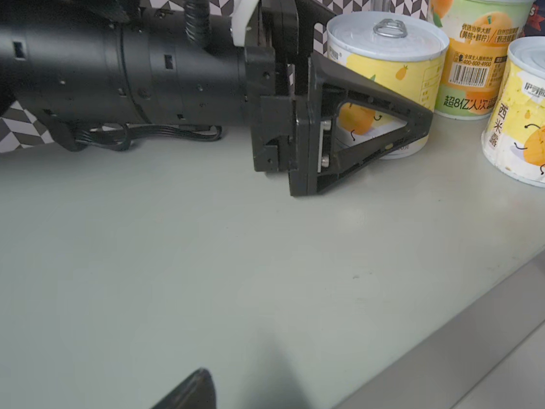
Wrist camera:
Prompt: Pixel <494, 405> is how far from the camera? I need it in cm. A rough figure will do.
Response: 37 centimetres

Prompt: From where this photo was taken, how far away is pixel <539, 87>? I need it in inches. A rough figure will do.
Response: 6 inches

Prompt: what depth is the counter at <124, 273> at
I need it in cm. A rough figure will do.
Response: 17 centimetres

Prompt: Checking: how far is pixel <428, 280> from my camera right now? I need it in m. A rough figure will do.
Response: 0.14 metres

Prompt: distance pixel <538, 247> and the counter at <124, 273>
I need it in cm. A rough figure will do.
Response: 20 centimetres

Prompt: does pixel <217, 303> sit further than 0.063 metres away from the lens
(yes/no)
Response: yes

